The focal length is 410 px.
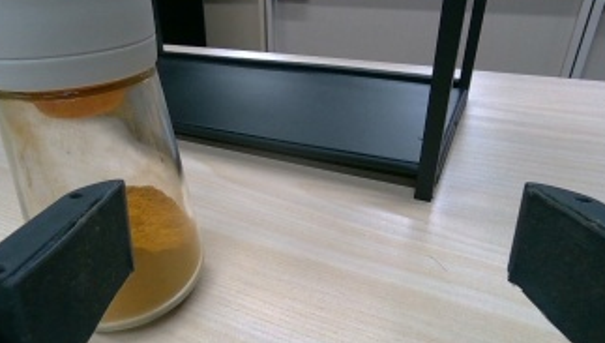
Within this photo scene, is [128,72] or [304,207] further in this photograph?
[304,207]

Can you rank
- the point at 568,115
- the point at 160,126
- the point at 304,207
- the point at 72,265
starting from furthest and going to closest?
1. the point at 568,115
2. the point at 304,207
3. the point at 160,126
4. the point at 72,265

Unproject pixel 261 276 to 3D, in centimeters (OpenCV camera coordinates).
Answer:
(-2.2, 5.5, 21.3)

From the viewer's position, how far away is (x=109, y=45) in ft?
0.429

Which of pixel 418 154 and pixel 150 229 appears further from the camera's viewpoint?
pixel 418 154

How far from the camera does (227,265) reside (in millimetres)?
219

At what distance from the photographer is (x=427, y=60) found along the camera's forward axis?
1501 millimetres

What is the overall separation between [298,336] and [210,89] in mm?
330

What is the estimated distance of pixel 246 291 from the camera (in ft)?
0.665

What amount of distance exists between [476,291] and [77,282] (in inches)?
7.49

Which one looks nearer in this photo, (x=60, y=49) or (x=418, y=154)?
(x=60, y=49)

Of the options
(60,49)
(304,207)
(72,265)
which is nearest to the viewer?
(72,265)

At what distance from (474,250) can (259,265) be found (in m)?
0.121

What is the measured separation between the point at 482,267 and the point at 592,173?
0.167 m

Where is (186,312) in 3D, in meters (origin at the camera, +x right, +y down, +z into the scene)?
(-0.055, 0.066, 0.190)

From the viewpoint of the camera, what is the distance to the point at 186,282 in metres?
0.186

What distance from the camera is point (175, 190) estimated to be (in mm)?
172

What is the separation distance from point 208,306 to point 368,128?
21.2cm

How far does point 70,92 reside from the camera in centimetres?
13.2

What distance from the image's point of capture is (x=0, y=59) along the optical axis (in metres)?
0.120

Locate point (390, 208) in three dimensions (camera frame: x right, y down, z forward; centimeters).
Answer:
(5.7, 2.4, 26.9)

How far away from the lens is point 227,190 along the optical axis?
0.934ft

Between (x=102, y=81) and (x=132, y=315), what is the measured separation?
99 millimetres
